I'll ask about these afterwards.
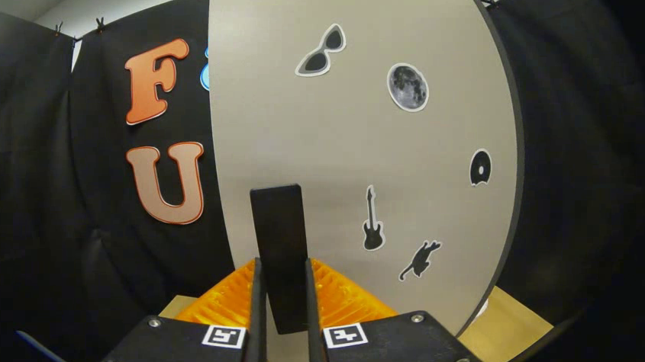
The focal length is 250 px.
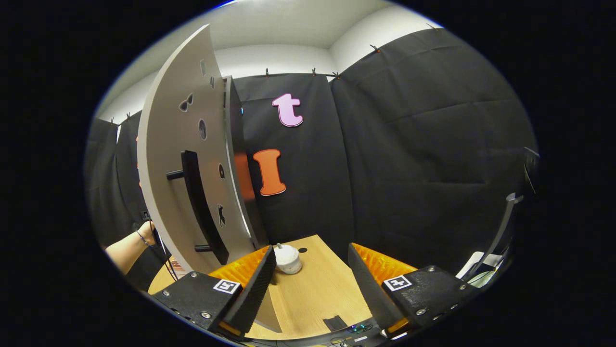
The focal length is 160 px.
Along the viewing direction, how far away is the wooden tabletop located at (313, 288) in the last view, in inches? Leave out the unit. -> 19.9
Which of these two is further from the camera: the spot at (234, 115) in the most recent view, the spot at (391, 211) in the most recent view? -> spot at (391, 211) in the most recent view
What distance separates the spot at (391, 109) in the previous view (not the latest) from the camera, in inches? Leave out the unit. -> 7.9
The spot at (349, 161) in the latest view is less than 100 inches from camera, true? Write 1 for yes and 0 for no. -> 1
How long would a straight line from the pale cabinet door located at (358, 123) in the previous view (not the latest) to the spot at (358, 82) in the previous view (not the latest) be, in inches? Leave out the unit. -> 1.5
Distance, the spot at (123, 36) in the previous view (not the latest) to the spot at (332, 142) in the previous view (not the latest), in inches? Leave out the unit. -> 42.8
